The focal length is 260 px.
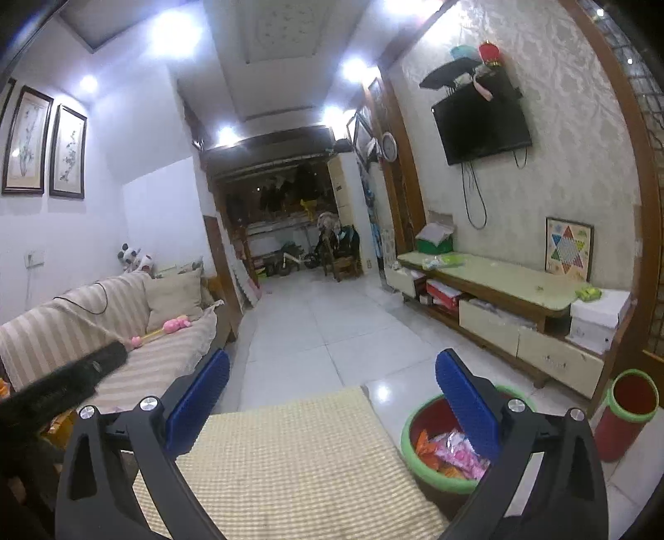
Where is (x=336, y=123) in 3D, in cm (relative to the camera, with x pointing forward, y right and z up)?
(337.8, 6.6, 237.8)

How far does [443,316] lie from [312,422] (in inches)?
52.57

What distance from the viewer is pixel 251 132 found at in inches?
122.41

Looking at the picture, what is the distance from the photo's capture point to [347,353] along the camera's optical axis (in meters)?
1.57

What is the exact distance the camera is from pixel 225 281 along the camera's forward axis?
2.29 metres

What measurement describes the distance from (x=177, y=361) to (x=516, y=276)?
1706 mm

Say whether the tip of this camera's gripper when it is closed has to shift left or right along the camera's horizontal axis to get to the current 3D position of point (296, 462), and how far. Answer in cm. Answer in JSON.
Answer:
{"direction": "left", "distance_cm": 6.4}

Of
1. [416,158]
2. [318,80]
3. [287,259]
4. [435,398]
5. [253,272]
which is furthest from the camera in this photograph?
[287,259]

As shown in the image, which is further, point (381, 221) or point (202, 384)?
point (381, 221)

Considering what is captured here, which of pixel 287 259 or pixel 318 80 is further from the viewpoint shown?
pixel 287 259

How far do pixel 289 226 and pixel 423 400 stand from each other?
4.26 meters

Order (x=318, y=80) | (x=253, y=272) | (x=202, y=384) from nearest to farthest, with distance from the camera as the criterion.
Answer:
(x=202, y=384), (x=318, y=80), (x=253, y=272)

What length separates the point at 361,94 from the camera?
2542 mm

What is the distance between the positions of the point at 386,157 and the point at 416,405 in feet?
7.43

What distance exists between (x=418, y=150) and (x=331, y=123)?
202.8 cm

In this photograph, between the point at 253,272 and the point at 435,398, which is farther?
the point at 253,272

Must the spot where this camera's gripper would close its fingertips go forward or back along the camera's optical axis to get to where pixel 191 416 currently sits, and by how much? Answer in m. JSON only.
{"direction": "back", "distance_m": 0.055}

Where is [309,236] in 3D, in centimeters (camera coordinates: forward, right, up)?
(486.9, -42.8, 83.2)

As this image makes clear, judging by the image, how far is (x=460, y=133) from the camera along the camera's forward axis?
1.30 m

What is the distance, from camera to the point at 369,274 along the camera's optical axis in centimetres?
333.7

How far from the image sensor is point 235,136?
3085mm

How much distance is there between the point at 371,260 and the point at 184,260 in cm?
227.1

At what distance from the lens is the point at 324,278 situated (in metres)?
3.65

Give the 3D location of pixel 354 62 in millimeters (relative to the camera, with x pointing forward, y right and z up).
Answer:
(1904, 227, 2236)

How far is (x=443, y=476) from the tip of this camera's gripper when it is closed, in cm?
30.9

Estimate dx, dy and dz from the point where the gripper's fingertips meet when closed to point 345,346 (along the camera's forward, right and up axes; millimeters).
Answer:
(1542, 91, -404)

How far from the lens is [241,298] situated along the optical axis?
2.89 m
